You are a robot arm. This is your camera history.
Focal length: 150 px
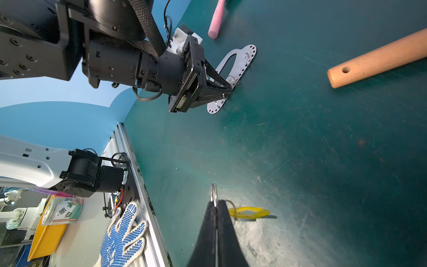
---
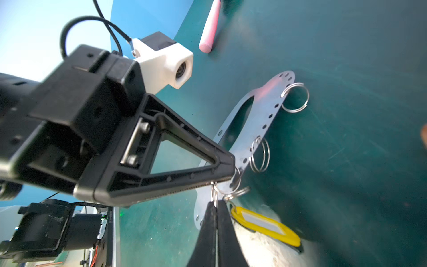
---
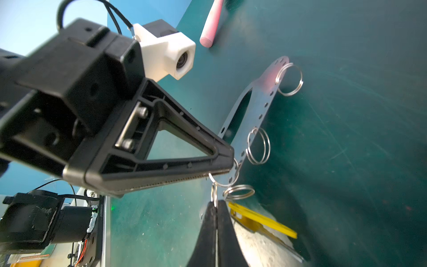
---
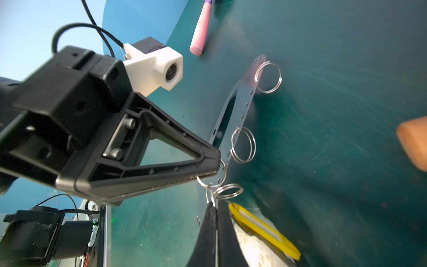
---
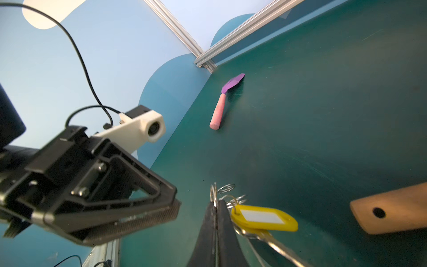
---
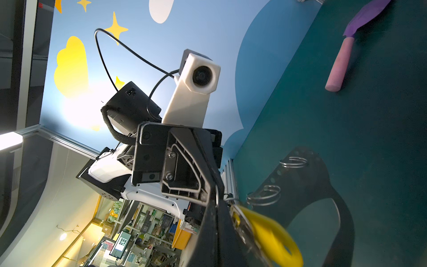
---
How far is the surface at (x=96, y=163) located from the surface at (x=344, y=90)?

Around 54.6 cm.

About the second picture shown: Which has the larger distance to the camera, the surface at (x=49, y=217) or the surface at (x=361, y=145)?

I think the surface at (x=49, y=217).

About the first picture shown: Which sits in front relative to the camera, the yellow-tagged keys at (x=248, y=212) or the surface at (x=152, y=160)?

The yellow-tagged keys at (x=248, y=212) is the nearer one.

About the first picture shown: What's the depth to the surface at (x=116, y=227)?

The surface at (x=116, y=227) sits about 33.9 cm away.

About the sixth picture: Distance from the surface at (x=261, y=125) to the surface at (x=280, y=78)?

The distance is about 19.0 cm.

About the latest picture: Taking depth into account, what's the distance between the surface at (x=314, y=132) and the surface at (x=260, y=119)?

~30.1 cm

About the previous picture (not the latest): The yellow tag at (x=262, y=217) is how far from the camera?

10.9 cm or so.

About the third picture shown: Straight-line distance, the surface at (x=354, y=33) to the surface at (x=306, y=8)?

7.1 cm or so.

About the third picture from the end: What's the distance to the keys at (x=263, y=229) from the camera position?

The camera is 10.9 cm from the keys at (x=263, y=229).

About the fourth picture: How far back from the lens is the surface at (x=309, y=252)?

Around 9.3 cm.

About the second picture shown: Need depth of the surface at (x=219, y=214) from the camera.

7.9 cm, roughly.

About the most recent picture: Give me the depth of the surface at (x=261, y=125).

Roughly 58.9 cm.

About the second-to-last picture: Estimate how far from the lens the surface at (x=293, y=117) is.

About 24.3 cm from the camera.

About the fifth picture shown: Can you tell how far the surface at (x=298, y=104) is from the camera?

I'd estimate 25.1 cm.

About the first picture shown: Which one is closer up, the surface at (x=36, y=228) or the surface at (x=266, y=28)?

Should be the surface at (x=266, y=28).

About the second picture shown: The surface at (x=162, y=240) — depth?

It's roughly 20.4 cm from the lens.

